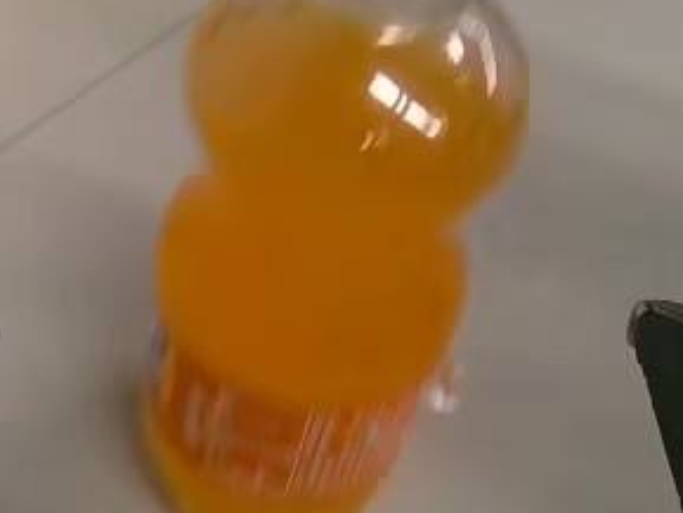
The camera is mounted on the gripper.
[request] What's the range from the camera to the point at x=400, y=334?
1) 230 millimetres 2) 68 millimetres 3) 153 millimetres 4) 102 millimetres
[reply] 3)
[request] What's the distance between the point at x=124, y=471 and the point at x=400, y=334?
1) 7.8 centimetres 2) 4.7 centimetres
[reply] 1)
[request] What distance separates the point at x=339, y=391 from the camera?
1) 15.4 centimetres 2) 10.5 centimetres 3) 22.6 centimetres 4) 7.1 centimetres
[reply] 1)
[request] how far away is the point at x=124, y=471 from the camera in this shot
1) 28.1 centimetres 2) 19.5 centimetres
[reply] 2)
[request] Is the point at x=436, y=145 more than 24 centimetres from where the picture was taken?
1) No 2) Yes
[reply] 1)
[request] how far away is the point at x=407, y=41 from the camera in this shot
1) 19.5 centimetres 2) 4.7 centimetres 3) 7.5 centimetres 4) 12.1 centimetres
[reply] 4)
